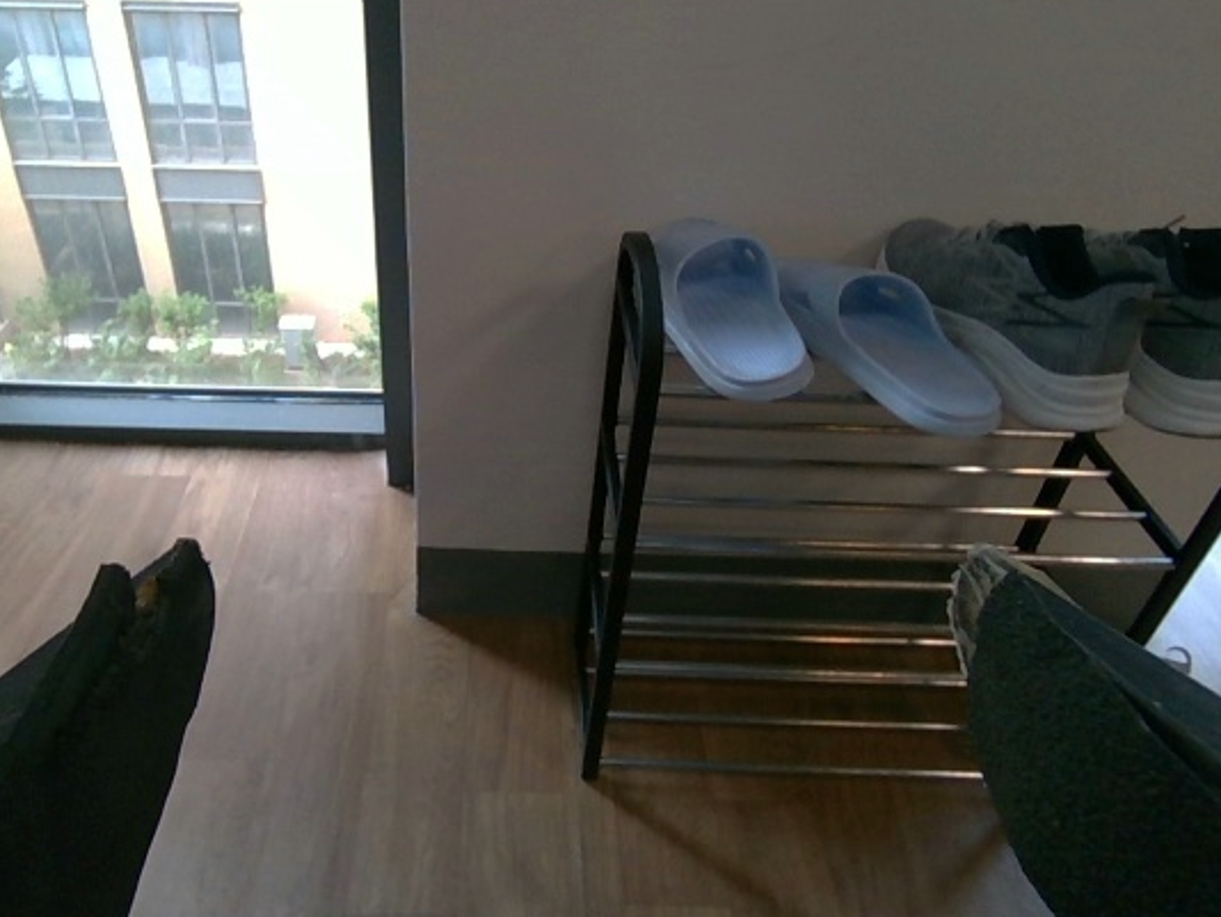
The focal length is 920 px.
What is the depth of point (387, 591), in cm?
108.1
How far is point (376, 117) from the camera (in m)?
0.894
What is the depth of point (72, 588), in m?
1.103
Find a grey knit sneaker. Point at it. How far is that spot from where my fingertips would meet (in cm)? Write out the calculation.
Where the fingertips would meet: pixel (573, 573), depth ≈ 10.2 cm
Grey knit sneaker: pixel (1020, 298), depth ≈ 58.4 cm
Forward = object depth − fingertip depth = 58.4 − 10.2 = 48.2 cm
Right of the fingertips ≈ 33.1 cm
Down from the fingertips ≈ -7.4 cm
Total distance = √(forward² + right² + down²) = √(48.2² + 33.1² + (-7.4)²) = 58.9 cm
